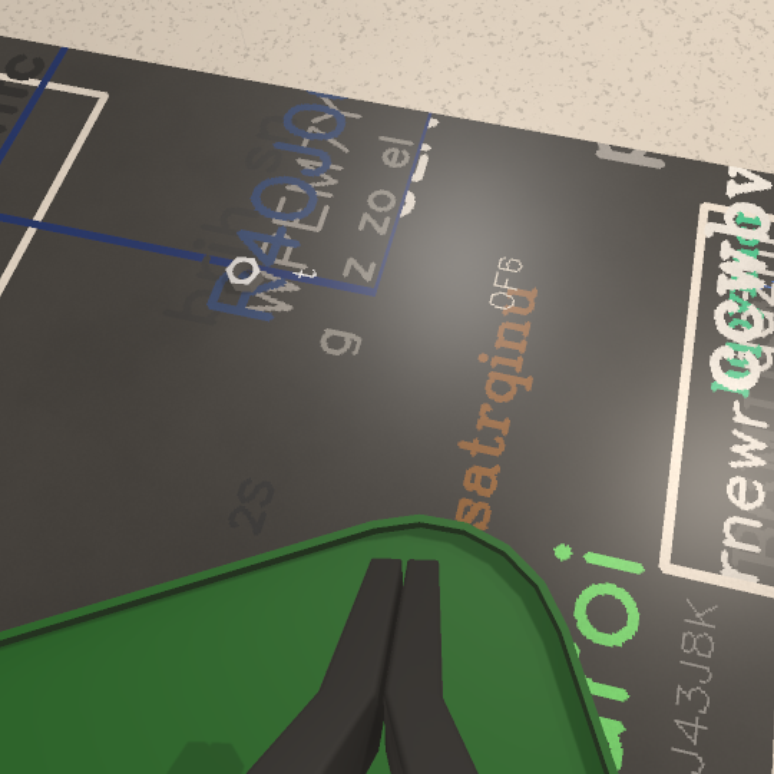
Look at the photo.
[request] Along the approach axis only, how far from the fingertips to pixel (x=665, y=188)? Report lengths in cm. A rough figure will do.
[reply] 17 cm
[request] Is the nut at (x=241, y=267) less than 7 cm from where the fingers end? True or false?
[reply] False
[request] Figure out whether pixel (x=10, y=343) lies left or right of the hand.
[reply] Left
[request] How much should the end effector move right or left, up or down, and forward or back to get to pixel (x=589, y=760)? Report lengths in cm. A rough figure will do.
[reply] 4 cm right, 8 cm down, 4 cm forward
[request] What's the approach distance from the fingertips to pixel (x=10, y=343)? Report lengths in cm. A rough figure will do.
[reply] 12 cm
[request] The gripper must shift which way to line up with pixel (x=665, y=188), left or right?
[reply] Right
